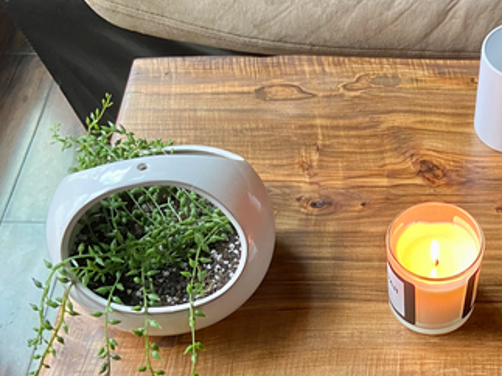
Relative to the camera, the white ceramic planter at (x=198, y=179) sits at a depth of 84.3cm.
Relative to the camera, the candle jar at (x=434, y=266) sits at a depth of 88.1cm.
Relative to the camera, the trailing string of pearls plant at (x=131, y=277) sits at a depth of 86.3cm.
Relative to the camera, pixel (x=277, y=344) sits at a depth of 88.6cm.
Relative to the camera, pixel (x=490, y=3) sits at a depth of 122.9cm.
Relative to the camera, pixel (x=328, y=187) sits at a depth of 98.3cm.
